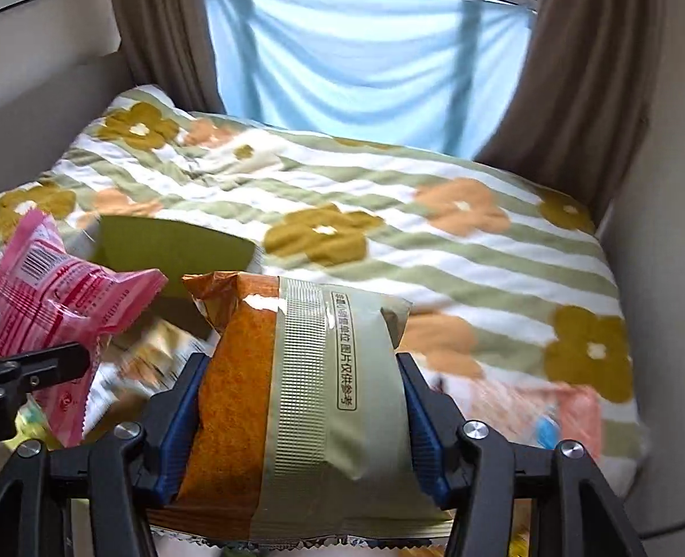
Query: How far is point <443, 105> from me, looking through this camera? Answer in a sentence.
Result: It's about 116.6 cm away.
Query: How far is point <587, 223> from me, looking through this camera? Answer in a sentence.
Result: It's about 87.6 cm away.
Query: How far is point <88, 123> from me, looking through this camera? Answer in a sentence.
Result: It's about 95.5 cm away.
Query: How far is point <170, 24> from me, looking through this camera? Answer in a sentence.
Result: It's about 96.3 cm away.
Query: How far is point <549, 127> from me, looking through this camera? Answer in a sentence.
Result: It's about 93.4 cm away.
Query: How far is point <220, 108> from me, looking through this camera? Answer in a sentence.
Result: It's about 129.5 cm away.
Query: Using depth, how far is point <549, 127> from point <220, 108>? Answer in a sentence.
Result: That's roughly 127.2 cm.
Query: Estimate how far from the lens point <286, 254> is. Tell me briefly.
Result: About 73.3 cm from the camera.
